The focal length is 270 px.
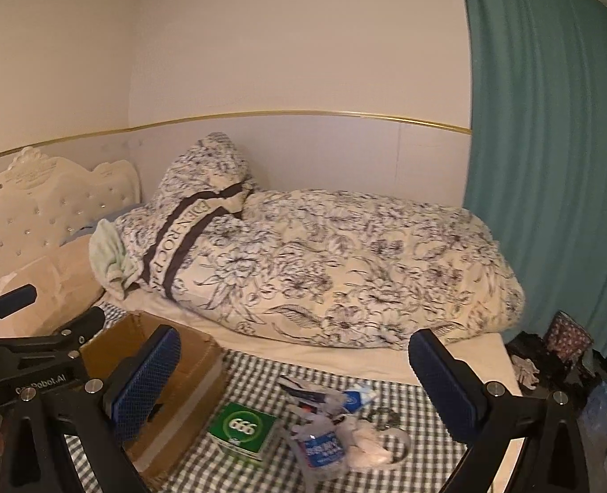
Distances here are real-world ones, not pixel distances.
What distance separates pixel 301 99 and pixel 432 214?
2.640 ft

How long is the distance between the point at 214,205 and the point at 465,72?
1.187 m

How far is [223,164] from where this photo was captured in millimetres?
994

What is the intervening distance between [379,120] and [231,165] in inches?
26.32

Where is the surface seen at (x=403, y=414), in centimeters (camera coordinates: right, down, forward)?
(19.6, 32.3, 43.1)

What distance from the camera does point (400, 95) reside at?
1021 mm

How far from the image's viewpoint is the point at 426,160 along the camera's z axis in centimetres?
108.7

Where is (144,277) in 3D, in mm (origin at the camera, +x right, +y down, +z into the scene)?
(-456, 87, 691)

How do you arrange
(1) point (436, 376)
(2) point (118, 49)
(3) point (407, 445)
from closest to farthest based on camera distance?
(1) point (436, 376), (3) point (407, 445), (2) point (118, 49)

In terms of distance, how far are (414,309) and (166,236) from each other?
2.186ft

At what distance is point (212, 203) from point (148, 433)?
67.4 centimetres

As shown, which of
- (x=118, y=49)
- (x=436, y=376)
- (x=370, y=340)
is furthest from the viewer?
(x=118, y=49)

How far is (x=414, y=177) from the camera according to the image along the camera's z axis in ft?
3.713

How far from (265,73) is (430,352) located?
4.648 ft

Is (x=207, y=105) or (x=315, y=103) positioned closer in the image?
(x=315, y=103)

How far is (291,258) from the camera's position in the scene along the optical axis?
68.4 centimetres

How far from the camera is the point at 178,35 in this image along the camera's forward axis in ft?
3.935

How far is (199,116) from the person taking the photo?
1345 mm

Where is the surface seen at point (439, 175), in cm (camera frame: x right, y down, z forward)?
(60.8, -31.5, 109.2)

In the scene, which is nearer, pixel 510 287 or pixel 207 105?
pixel 510 287

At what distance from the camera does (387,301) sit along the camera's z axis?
617mm

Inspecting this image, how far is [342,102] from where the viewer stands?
111.1cm
